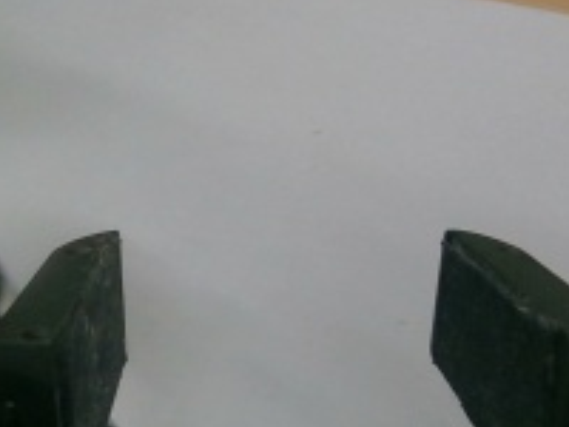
I'd like to know which is nearer the camera: pixel (379, 169) or pixel (445, 1).
Pixel (379, 169)
What is the direct line distance between pixel (135, 7) and pixel (302, 169)?
Approximately 198mm
Find how much deeper pixel (291, 46) is than pixel (49, 360) in this image.
Approximately 280mm
At what distance from the camera does pixel (302, 169) appear?
Approximately 283mm
What's the depth of pixel (135, 7) in this frame?
Approximately 404mm
So how far away from us is pixel (533, 129) in this picture?
Approximately 279mm
